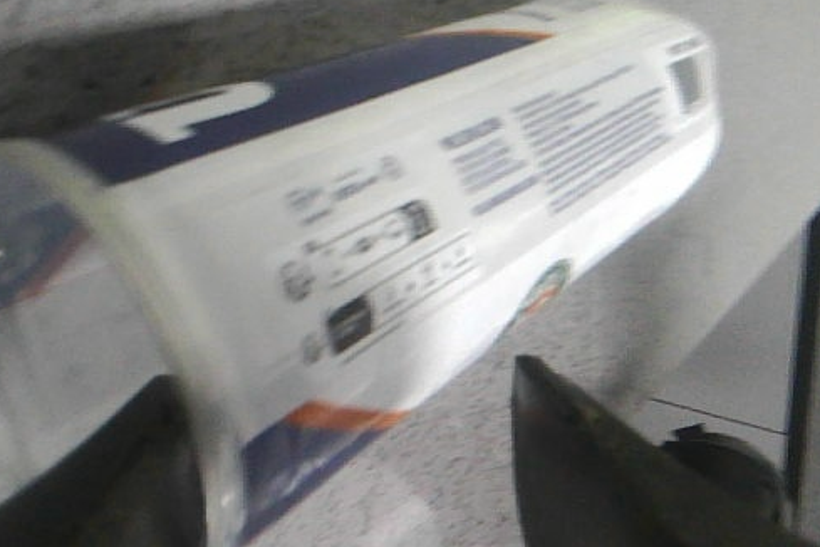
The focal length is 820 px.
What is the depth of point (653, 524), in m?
0.078
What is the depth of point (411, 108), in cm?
14.8
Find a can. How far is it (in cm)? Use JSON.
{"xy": [307, 242], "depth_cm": 12.3}
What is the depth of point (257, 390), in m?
0.113
